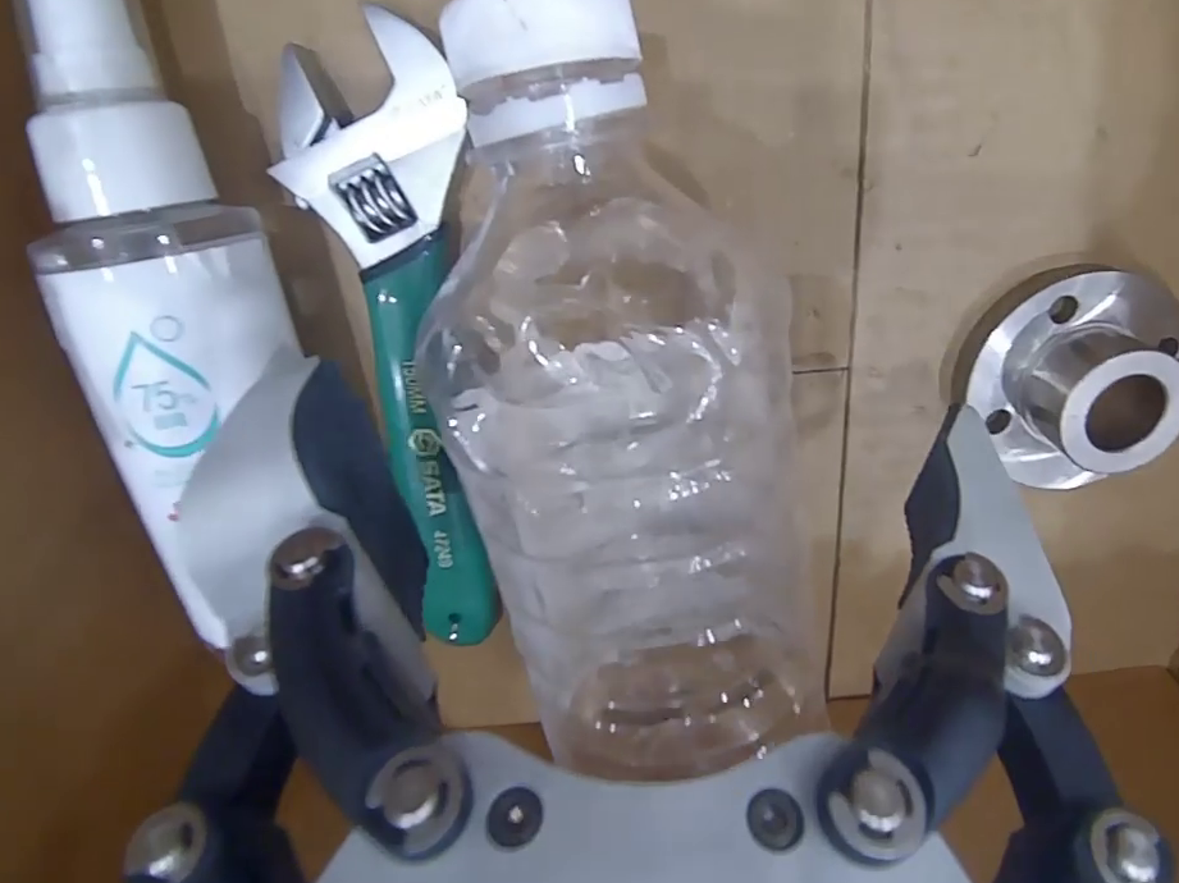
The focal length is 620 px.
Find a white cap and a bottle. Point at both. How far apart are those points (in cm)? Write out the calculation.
White cap: pixel (561, 15), depth ≈ 8.7 cm
Bottle: pixel (163, 293), depth ≈ 10.3 cm
Offset across the image ≈ 8.1 cm
Depth offset = 10.3 - 8.7 = 1.6 cm
Total distance = √(offset across the image² + depth offset²) = √(8.1² + 1.6²) = 8.3 cm
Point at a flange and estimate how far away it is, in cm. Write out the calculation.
Location: (1078, 378)
Edge pixels: (1031, 284), (1140, 465)
Span in pixels = √((1140 - 1031)² + (465 - 284)²) = 211 px
True span ≈ 4.7 cm
Depth = focal length × true span / span in pixels = 620 × 4.7 / 211 = 13.8 cm
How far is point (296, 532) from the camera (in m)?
0.082
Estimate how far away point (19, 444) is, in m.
0.111
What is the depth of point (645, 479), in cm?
9.8
